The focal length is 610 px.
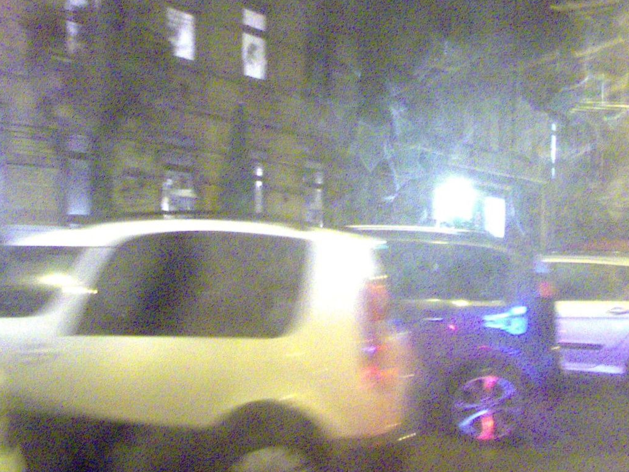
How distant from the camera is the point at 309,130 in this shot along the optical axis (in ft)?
55.9

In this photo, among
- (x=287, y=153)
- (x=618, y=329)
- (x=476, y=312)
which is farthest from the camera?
(x=287, y=153)

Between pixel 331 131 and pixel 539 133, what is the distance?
16.4 m

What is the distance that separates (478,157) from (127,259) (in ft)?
73.5

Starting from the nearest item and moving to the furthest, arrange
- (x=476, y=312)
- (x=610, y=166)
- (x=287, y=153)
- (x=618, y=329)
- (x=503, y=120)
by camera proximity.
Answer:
1. (x=476, y=312)
2. (x=618, y=329)
3. (x=287, y=153)
4. (x=503, y=120)
5. (x=610, y=166)

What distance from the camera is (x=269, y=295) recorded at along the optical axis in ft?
10.2

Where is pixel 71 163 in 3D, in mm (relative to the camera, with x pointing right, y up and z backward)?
(-4944, 1442, -11848)

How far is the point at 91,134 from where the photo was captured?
8908 millimetres

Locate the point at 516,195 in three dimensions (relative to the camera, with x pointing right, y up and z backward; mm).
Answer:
(7935, 1542, -26319)

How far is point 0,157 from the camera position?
1082 cm

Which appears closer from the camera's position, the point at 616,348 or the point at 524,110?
the point at 616,348

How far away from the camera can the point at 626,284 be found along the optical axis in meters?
7.12

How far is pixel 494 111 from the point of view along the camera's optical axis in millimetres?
25808

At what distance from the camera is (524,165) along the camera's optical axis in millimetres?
27189

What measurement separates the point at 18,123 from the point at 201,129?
16.2ft

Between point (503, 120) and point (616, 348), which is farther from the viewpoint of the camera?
point (503, 120)

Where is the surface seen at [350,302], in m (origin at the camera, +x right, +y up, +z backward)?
(0.17, -0.33, -3.16)

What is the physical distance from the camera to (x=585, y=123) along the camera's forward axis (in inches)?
1272

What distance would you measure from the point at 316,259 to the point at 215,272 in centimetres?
53

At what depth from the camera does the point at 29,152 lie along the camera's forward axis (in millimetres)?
11149

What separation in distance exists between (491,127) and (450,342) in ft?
70.2

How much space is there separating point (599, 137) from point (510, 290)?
104 ft

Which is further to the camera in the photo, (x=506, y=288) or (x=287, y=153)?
(x=287, y=153)
